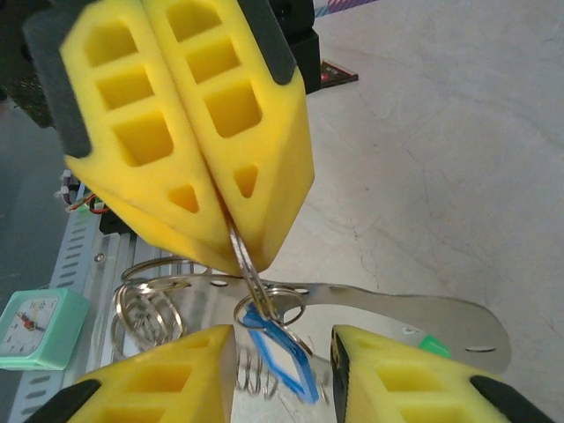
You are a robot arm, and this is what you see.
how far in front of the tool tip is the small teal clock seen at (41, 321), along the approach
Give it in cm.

15 centimeters from the fingertips.

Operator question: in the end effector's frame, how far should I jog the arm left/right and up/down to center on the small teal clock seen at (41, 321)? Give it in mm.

Go 197 millimeters left and 133 millimeters down.

